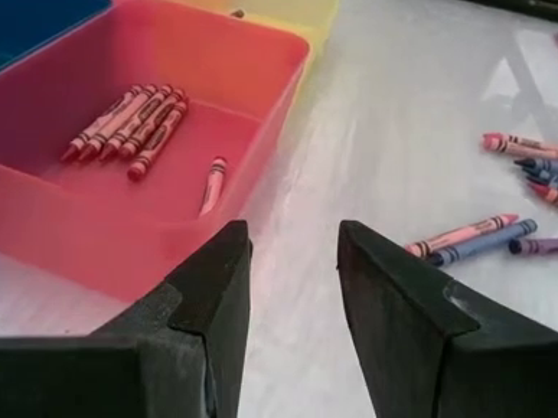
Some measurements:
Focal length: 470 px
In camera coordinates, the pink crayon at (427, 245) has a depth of 253 millimeters.
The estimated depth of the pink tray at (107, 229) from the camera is 172 millimeters.
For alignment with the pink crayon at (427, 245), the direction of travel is right.
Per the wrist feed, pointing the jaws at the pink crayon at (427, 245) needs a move down.
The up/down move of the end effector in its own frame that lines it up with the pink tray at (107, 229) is 26 millimeters down.
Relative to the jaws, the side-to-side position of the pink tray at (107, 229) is 63 millimeters left.
